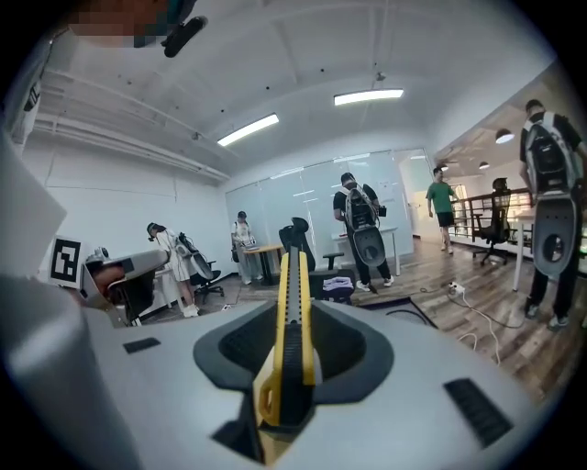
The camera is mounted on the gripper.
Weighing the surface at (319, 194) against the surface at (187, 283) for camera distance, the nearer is the surface at (187, 283).
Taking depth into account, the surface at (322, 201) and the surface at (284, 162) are 1.3 m apart.
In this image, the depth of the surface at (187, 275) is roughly 1.6 m.
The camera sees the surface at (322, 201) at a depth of 2.9 m.
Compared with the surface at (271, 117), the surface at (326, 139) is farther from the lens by 0.9 m.
